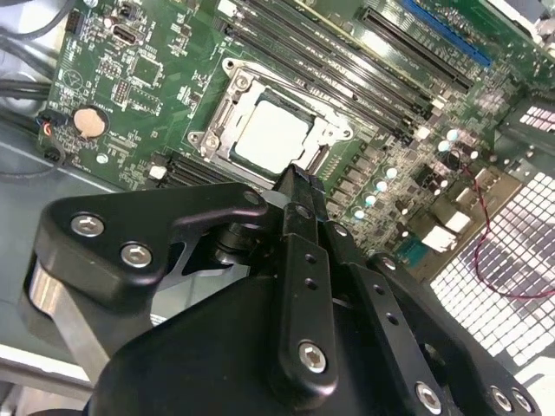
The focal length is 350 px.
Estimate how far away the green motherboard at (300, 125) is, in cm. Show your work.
True size ≈ 31.4 cm
Opposite edges: (64, 125), (498, 125)
Apparent size = 498 − 64 = 434 px
Depth = focal length × true size / apparent size = 350 × 31.4 / 434 = 25.3 cm
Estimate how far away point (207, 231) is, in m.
0.11
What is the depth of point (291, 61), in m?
0.22
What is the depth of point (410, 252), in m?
0.30
